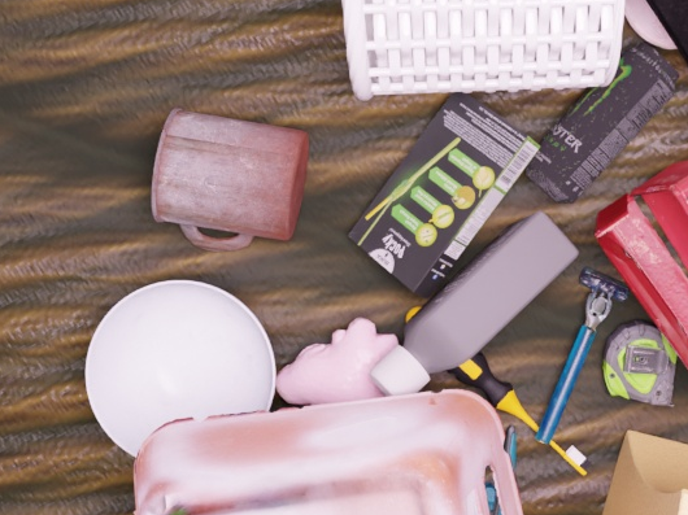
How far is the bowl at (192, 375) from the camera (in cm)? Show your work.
Opposite edges: (86, 395), (266, 331)
Actual size ~ 15.0 cm
Apparent size = sqrt((266 - 86)**2 + (395 - 331)**2) = 191 px
Focal length ~ 1190 px
Depth = focal length * actual size / apparent size = 1190 * 15.0 / 191 = 93.5 cm
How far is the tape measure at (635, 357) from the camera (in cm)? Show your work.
Opposite edges: (640, 320), (640, 403)
Actual size ~ 6.6 cm
Apparent size = 403 - 320 = 83 px
Depth = focal length * actual size / apparent size = 1190 * 6.6 / 83 = 94.6 cm
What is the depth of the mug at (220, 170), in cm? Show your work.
Opposite edges: (151, 179), (305, 179)
Actual size ~ 12.1 cm
Apparent size = 305 - 151 = 154 px
Depth = focal length * actual size / apparent size = 1190 * 12.1 / 154 = 93.5 cm
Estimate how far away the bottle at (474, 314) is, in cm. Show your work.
Opposite edges: (384, 393), (557, 227)
Actual size ~ 18.3 cm
Apparent size = sqrt((557 - 384)**2 + (393 - 227)**2) = 240 px
Depth = focal length * actual size / apparent size = 1190 * 18.3 / 240 = 90.7 cm
